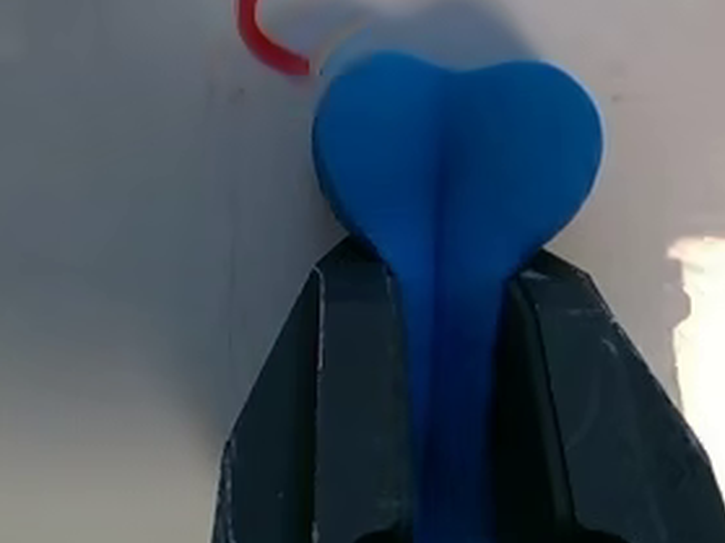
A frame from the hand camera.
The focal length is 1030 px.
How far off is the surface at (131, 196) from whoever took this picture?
0.126m
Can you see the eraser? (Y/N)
Y
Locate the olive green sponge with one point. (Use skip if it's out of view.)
skip
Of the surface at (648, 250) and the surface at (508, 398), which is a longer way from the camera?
the surface at (648, 250)
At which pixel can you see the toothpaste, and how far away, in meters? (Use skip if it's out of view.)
skip
